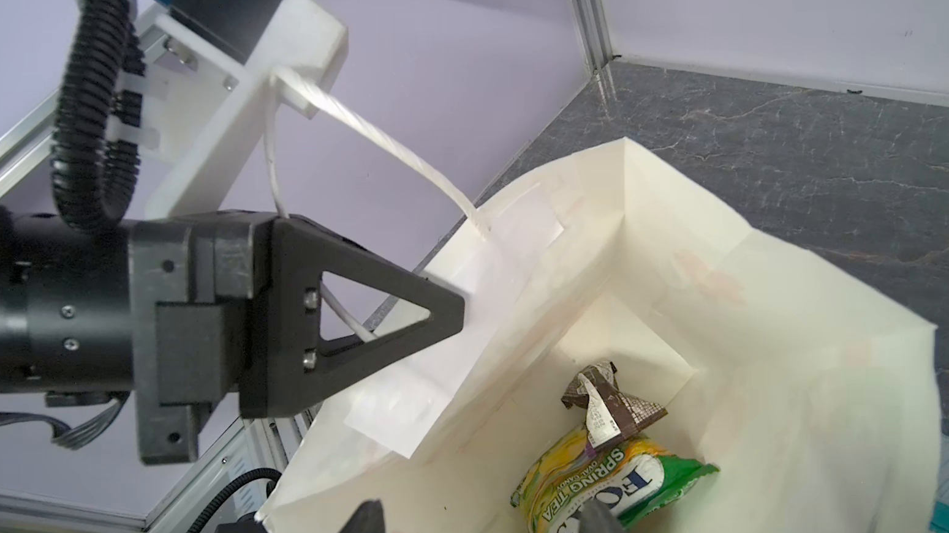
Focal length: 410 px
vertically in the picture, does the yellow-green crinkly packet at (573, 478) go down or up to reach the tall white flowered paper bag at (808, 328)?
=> up
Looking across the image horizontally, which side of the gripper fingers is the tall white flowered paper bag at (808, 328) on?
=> right
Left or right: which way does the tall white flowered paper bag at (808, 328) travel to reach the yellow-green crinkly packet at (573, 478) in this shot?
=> left
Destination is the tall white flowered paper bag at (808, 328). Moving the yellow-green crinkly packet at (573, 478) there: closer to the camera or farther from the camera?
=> closer
